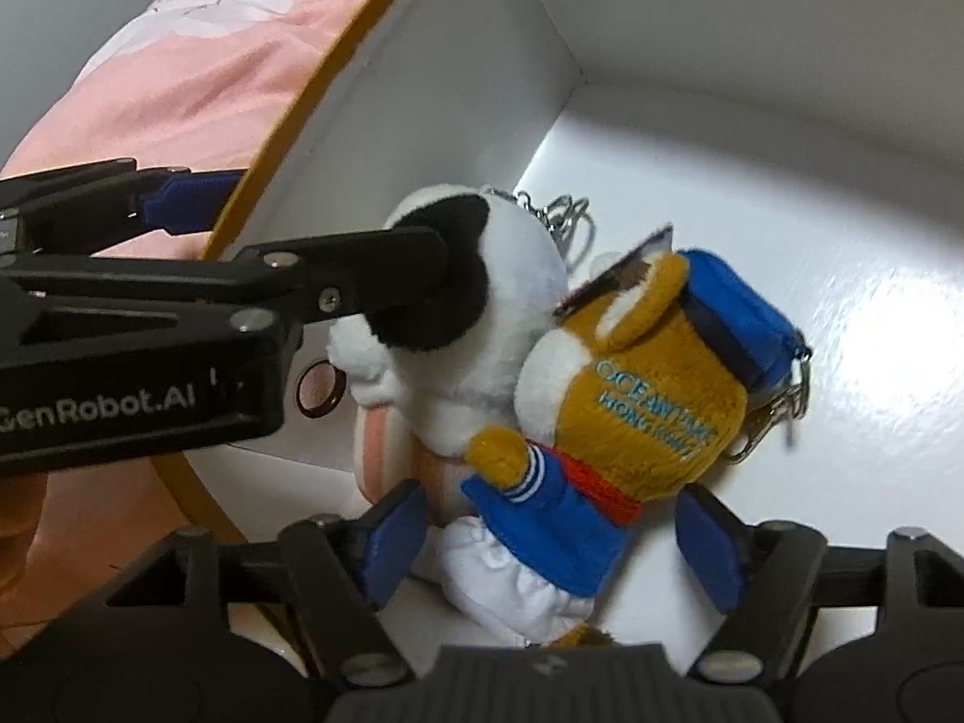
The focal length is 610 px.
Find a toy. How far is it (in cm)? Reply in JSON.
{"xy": [628, 398], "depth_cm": 14.0}
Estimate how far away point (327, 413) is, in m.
0.204
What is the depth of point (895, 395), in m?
0.168
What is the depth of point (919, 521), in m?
0.155
